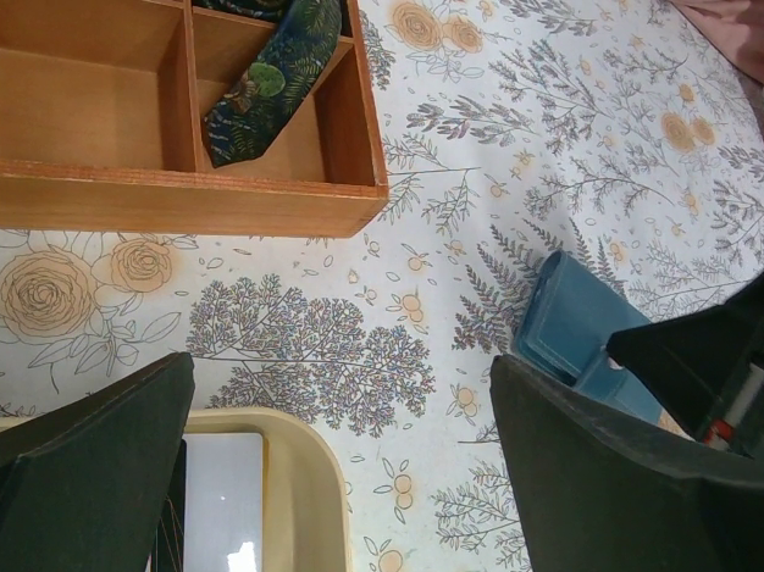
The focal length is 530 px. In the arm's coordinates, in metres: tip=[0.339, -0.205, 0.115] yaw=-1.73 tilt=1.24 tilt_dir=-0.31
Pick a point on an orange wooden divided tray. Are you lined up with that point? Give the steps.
Orange wooden divided tray: at (18, 106)
Spot straight below the gripper: (250, 407)
Offset right in the image ~ -0.116 m
Offset up in the image ~ 0.126 m
Image right, in the arm's axes = (cos(yaw), sin(yaw)) = (cos(-1.73), sin(-1.73)) = (-0.159, -0.987)
Image up, in the arm's axes = (-sin(yaw), cos(yaw)) = (0.987, -0.159)
Move = offset right * image right + offset up * image up = -0.116 * (-0.159, -0.987) + 0.126 * (0.987, -0.159) = (0.143, 0.094) m
Target = tip + move = (0.339, -0.205) + (0.143, 0.094) = (0.482, -0.111) m
Distance to move = sqrt(0.143**2 + 0.094**2) = 0.171 m
Lined up (within 0.02 m)? 0.171 >= 0.02, so no
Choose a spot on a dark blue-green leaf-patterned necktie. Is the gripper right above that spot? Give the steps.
Dark blue-green leaf-patterned necktie: at (249, 116)
Spot straight below the gripper: (250, 407)
Offset right in the image ~ -0.017 m
Offset up in the image ~ 0.135 m
Image right, in the arm's axes = (cos(yaw), sin(yaw)) = (cos(-1.73), sin(-1.73)) = (-0.159, -0.987)
Image up, in the arm's axes = (-sin(yaw), cos(yaw)) = (0.987, -0.159)
Move = offset right * image right + offset up * image up = -0.017 * (-0.159, -0.987) + 0.135 * (0.987, -0.159) = (0.136, -0.005) m
Target = tip + move = (0.339, -0.205) + (0.136, -0.005) = (0.475, -0.210) m
Distance to move = sqrt(0.136**2 + (-0.005)**2) = 0.136 m
Lined up (within 0.02 m)? 0.136 >= 0.02, so no
